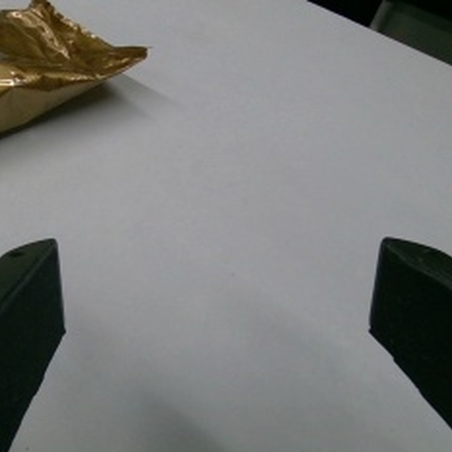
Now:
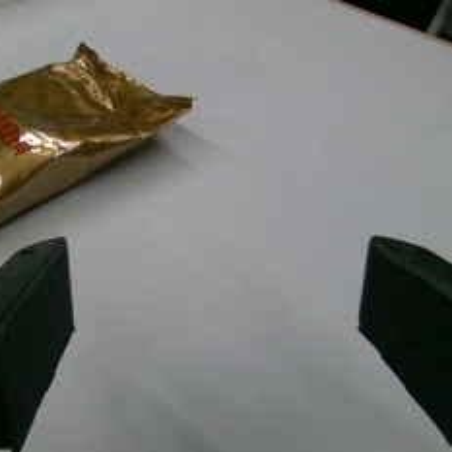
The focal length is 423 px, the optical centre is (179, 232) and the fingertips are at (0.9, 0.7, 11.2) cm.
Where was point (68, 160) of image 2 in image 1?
[26, 92]
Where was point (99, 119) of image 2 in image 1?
[55, 63]
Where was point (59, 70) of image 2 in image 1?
[14, 16]
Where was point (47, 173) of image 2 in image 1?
[5, 102]
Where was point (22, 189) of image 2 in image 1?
out of view
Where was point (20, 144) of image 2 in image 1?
out of view
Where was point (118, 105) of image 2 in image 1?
[74, 54]
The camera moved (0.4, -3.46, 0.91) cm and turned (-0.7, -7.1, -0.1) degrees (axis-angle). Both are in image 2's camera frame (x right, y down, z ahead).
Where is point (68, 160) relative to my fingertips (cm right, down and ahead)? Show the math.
Same point in image 1: (26, 92)
Lens distortion: small
With the camera's turn undone = (26, 92) rotated by (0.7, 7.1, 0.1) degrees = (83, 91)
Parallax in y = 91 - 160 = -69 px
Pixels from centre = 91 - 232 = -141 px
Depth = (focal length * move down - pixels from centre * move ahead) / parallax = (423 * (-3.46) - (-141) * 0.91) / (-69) = (-1463.58 - (-128.31)) / (-69) = -1335.27 / (-69) = 19.4 cm
Right of the camera = (x - centre x) * depth / focal length = (68 - 179) * 19.4 / 423 = -5.1 cm
Down from the camera = (y - centre y) * depth / focal length = (160 - 232) * 19.4 / 423 = -3.3 cm
Offset = (right, down, depth) - fingertips = (-5.1, -3.3, 19.4) - (0.9, 0.7, 11.2) = (-6.0, -4.0, 8.2) cm
If I closed now, would that point be between the fingertips? no
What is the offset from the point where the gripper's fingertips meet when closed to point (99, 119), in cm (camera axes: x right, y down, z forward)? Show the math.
Same point in image 1: (55, 63)
Lens distortion: small
With the camera's turn undone = (55, 63) rotated by (0.7, 7.1, 0.1) degrees = (110, 62)
Parallax in y = 62 - 119 = -57 px
Pixels from centre = 62 - 232 = -170 px
Depth = (focal length * move down - pixels from centre * move ahead) / parallax = (423 * (-3.46) - (-170) * 0.91) / (-57) = (-1463.58 - (-154.7)) / (-57) = -1308.88 / (-57) = 23.0 cm
Right of the camera = (x - centre x) * depth / focal length = (99 - 179) * 23.0 / 423 = -4.3 cm
Down from the camera = (y - centre y) * depth / focal length = (119 - 232) * 23.0 / 423 = -6.1 cm
Offset = (right, down, depth) - fingertips = (-4.3, -6.1, 23.0) - (0.9, 0.7, 11.2) = (-5.2, -6.8, 11.8) cm
If I closed now, would that point be between the fingertips? no
